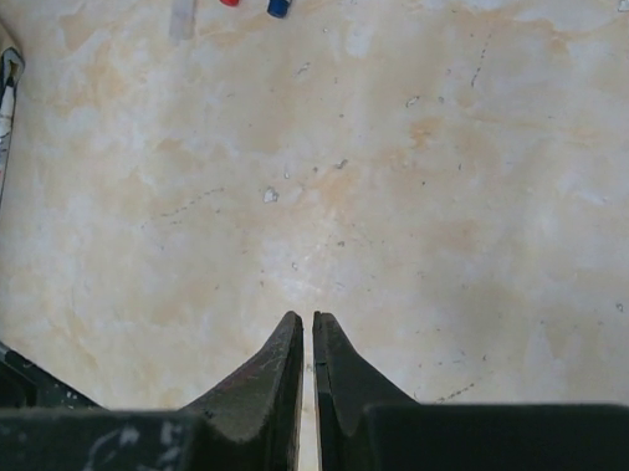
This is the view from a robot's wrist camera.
Q: What's the distance between the spot at pixel (306, 267) and the spot at pixel (557, 97) in millimeters? Reply in plain English.
A: Going straight from the spot at pixel (306, 267) to the spot at pixel (557, 97) covers 132 mm.
Q: The spot at pixel (533, 416) or the spot at pixel (509, 317), which one's closer? Reply in plain English.
A: Comparing the spot at pixel (509, 317) and the spot at pixel (533, 416), the smaller distance from the camera belongs to the spot at pixel (533, 416).
Q: The spot at pixel (154, 223) — depth in millimeters? Reply in plain English.
A: The spot at pixel (154, 223) lies at roughly 297 mm from the camera.
Q: Which lies at a shorter distance from the camera: the spot at pixel (557, 97) or the spot at pixel (25, 208)? Reply in plain English.
A: Checking the spot at pixel (557, 97) against the spot at pixel (25, 208), the one with less depth is the spot at pixel (557, 97).
Q: Distance from camera: which is greater, the spot at pixel (306, 267) or the spot at pixel (73, 75)? Reply in plain English.
A: Comparing the spot at pixel (306, 267) with the spot at pixel (73, 75), the object at greater depth is the spot at pixel (73, 75).
Q: Please estimate how far the spot at pixel (533, 416) lies from the spot at pixel (73, 75). Use millimeters. Reply in plain English.
A: Straight-line distance, the spot at pixel (533, 416) to the spot at pixel (73, 75): 375 mm.
